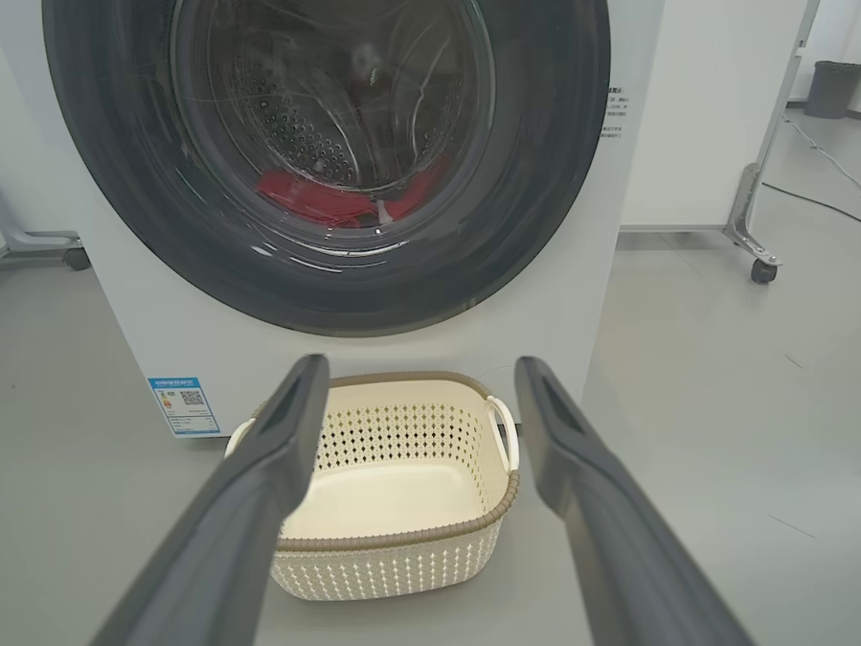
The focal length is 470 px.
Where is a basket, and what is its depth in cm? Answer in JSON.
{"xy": [397, 537], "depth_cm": 40.1}
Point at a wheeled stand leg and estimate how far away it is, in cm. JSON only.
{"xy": [768, 264], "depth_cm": 103.7}
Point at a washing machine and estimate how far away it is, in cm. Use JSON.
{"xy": [338, 125], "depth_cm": 52.9}
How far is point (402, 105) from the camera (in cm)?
49.7
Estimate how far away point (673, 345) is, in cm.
87.4
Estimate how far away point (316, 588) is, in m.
0.453
